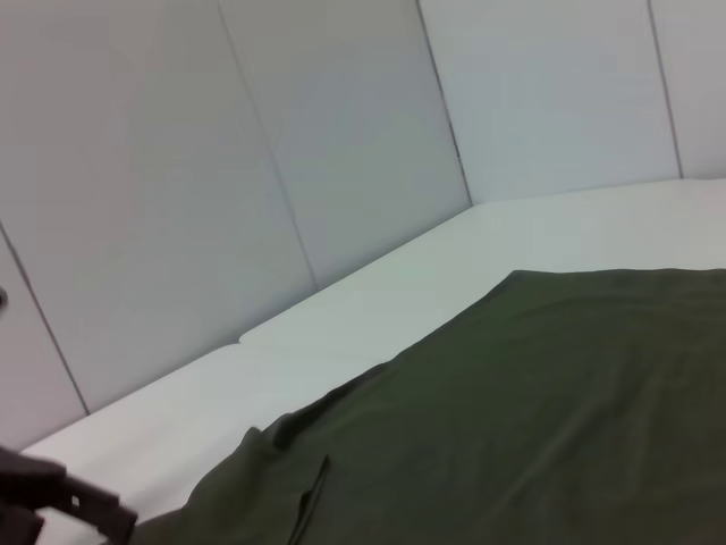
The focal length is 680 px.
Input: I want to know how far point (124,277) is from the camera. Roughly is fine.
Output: Approx. 0.91 metres.
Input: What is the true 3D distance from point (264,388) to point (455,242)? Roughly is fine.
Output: Approx. 0.49 metres.
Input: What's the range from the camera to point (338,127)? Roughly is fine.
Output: Approx. 1.14 metres.
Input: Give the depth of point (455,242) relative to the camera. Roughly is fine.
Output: Approx. 1.14 metres.
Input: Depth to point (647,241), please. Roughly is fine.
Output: Approx. 0.83 metres.
